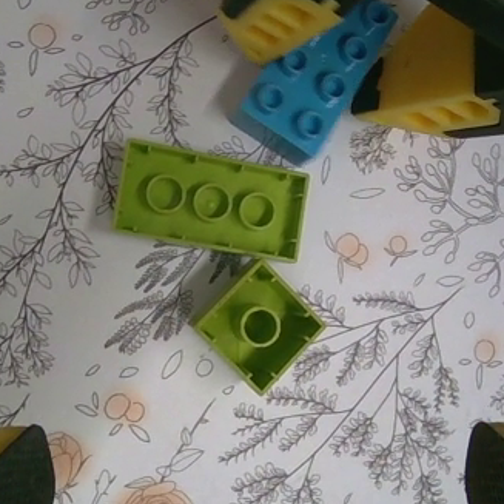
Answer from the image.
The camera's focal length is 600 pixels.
- From the wrist camera view, how far is the small green brick at (x=258, y=321) from the fingertips?
A. 4 cm B. 2 cm C. 6 cm D. 11 cm
- D.
- Which side would I find the long green brick at (x=213, y=199) on relative to my fingers, left or right?
A. right B. left
- B.
- How far ahead, along the approach direction, is the long green brick at (x=213, y=199) from the gripper fingers?
A. 12 cm B. 9 cm C. 6 cm D. 4 cm
- A.
